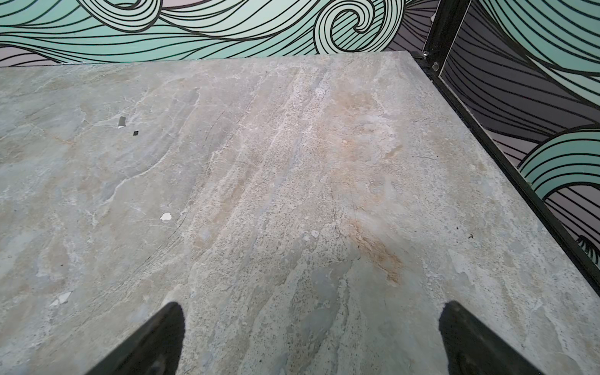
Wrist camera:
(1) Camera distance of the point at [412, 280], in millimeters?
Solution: 188 millimeters.
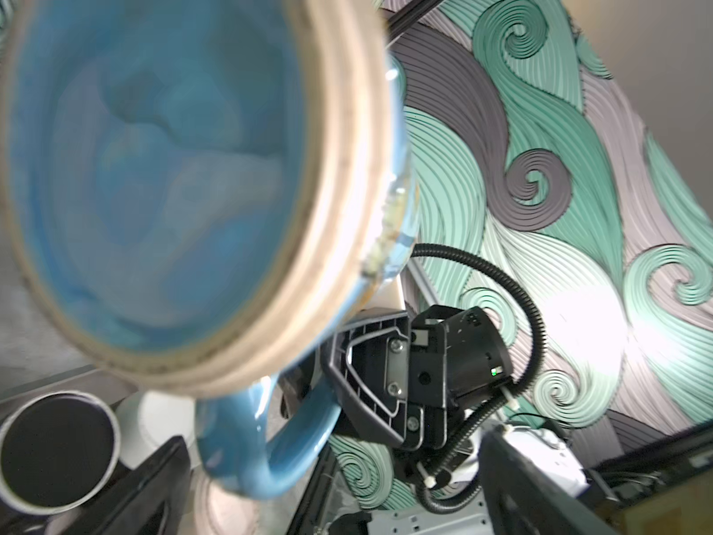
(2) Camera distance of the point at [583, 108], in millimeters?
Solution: 689 millimeters.
